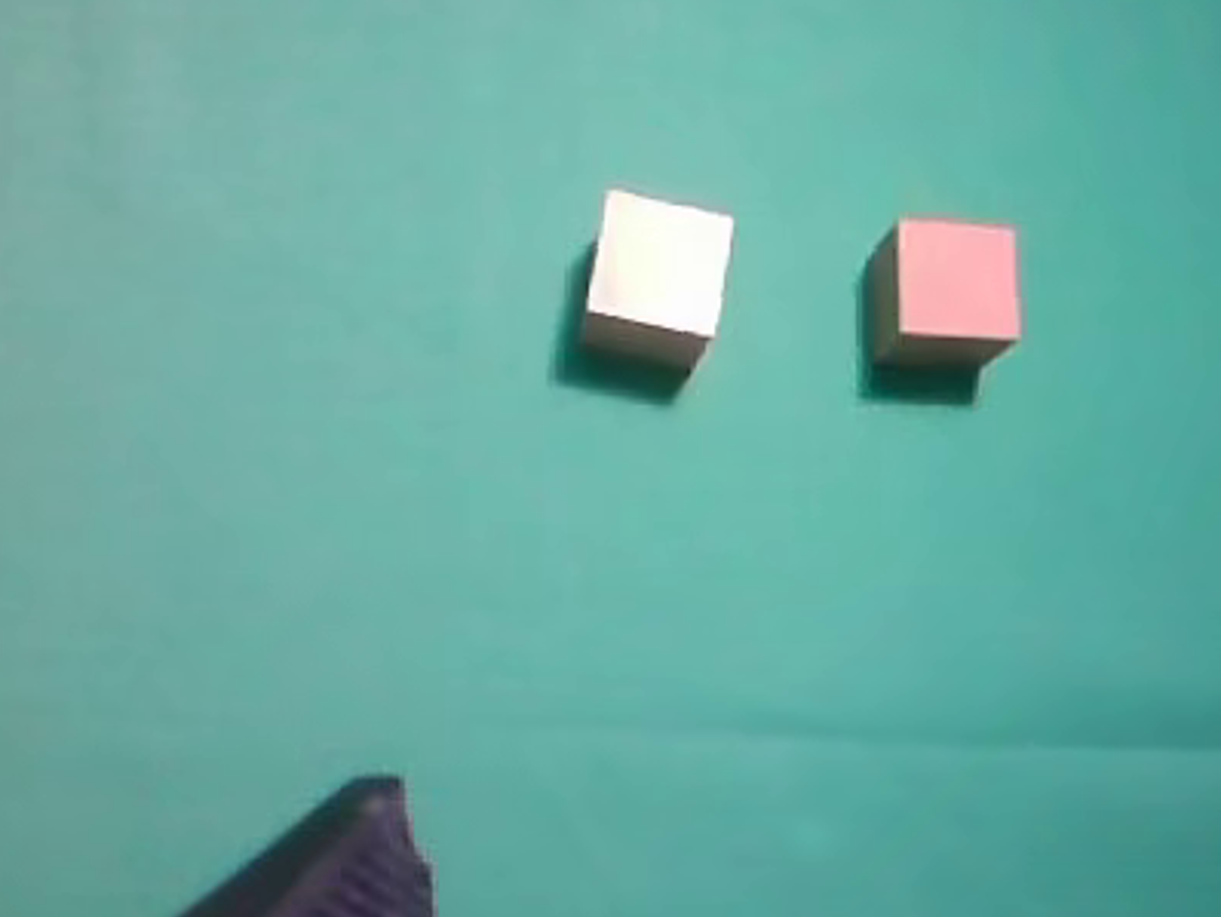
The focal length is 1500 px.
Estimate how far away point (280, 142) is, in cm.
36.5
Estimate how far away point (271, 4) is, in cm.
37.1
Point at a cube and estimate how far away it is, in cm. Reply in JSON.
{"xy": [664, 249], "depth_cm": 35.3}
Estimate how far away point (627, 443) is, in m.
0.369
